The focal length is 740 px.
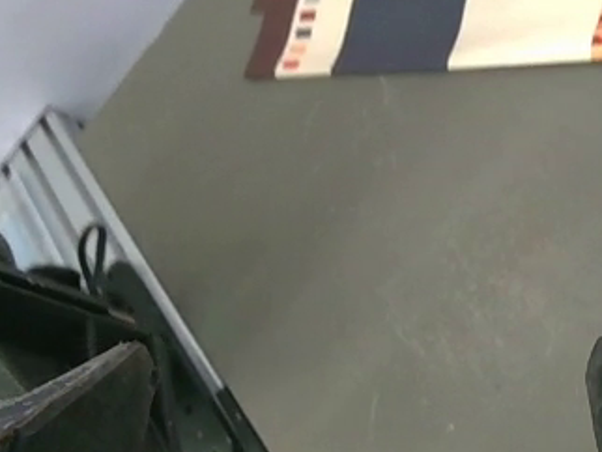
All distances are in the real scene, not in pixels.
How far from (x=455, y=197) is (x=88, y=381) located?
1.114 feet

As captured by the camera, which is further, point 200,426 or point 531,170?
point 200,426

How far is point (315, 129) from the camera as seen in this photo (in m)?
0.515

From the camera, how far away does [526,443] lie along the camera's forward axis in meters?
0.363

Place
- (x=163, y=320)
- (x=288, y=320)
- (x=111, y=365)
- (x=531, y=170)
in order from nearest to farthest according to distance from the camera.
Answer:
(x=111, y=365)
(x=531, y=170)
(x=288, y=320)
(x=163, y=320)

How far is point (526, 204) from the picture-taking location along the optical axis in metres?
0.404

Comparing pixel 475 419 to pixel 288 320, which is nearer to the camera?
pixel 475 419

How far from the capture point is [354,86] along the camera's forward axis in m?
0.506

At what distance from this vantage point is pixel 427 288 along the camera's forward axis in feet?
1.397

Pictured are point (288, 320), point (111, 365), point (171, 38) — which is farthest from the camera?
point (171, 38)

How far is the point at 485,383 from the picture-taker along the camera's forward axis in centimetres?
38.6

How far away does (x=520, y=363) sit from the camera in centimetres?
37.8

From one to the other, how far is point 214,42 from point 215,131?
84 mm

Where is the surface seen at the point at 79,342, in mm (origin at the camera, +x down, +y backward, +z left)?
(37, -237, 68)

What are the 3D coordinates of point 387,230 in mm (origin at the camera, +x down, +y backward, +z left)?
(3, -454, -55)

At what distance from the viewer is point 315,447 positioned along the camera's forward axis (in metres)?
0.439

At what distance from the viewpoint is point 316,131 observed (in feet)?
1.688

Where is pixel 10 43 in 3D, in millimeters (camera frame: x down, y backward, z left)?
(-156, -669, 248)

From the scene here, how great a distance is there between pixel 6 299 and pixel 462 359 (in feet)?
0.824

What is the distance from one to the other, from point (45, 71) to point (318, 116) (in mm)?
311

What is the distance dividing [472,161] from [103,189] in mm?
334

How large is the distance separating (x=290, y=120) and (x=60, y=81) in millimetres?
286

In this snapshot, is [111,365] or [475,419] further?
[475,419]
